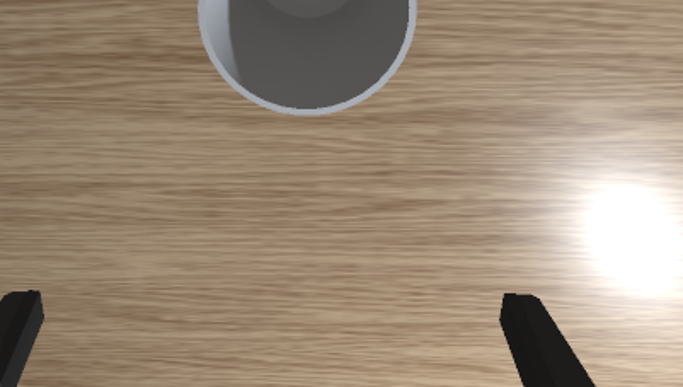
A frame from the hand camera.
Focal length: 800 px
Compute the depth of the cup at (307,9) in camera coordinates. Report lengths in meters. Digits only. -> 0.404
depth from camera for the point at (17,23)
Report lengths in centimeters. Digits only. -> 40.6
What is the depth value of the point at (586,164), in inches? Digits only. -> 18.1
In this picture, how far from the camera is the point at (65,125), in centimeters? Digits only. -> 43.8
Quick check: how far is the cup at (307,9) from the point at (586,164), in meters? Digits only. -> 0.181
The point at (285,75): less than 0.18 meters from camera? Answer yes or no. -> No
